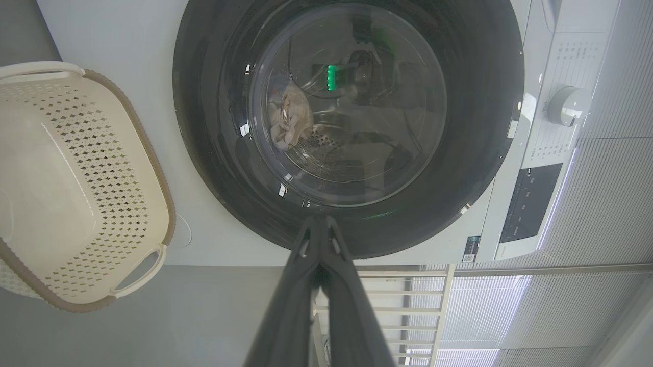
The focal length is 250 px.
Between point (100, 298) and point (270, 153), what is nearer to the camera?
point (100, 298)

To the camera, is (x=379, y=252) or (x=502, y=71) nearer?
(x=502, y=71)

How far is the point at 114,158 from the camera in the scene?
427mm

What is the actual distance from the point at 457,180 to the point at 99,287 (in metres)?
0.540

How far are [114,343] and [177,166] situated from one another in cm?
40.6

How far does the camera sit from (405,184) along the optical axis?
0.427m

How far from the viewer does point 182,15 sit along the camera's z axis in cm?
35.3

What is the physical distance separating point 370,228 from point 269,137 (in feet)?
0.799

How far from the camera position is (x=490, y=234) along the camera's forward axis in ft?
1.591

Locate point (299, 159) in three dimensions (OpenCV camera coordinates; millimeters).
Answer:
(-53, -67, 460)

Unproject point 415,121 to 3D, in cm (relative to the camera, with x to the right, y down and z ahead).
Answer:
(13.7, -11.7, 38.9)

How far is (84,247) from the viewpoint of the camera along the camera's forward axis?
376 mm

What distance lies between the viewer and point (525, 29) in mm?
337

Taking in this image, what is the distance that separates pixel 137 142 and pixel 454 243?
0.614 meters

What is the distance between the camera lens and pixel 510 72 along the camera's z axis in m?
0.310

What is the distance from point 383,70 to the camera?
381 mm

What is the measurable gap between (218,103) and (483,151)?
40.8cm

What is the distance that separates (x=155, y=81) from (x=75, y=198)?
9.90 inches

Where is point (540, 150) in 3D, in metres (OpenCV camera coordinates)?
(0.366, -0.078, 0.416)

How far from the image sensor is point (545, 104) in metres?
0.383
